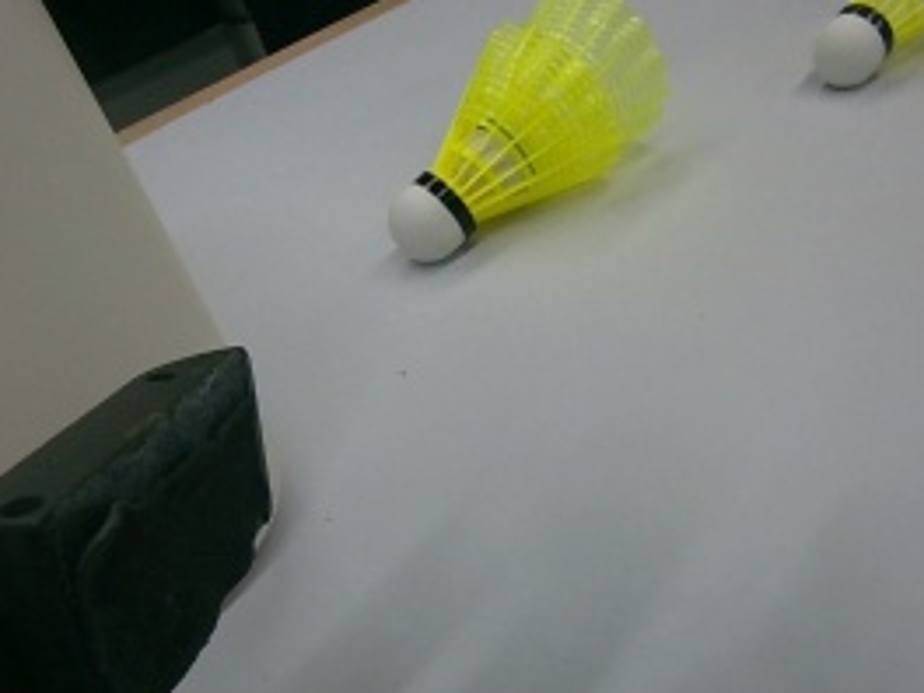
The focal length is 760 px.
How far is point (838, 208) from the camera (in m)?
0.25
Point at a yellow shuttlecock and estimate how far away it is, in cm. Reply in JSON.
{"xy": [568, 89], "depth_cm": 26.7}
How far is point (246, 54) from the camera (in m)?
1.72
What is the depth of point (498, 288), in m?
0.25
